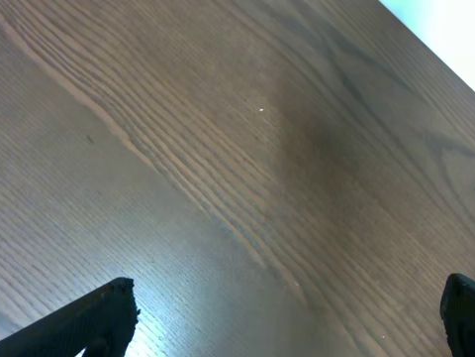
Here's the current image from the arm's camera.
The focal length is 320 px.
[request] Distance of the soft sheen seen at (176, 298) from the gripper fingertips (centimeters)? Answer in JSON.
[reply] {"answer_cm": 27.1}
